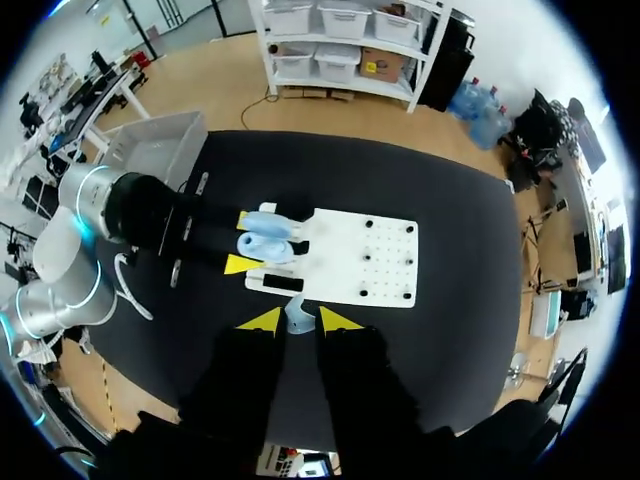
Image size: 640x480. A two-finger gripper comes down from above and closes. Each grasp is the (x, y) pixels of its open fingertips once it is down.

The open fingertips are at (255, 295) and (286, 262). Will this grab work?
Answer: Yes

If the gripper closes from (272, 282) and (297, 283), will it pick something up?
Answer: No

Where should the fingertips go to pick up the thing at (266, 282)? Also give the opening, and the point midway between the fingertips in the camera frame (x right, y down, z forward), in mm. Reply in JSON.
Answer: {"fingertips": [[282, 295], [286, 271]], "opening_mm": 41, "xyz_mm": [-37, 81, 336]}

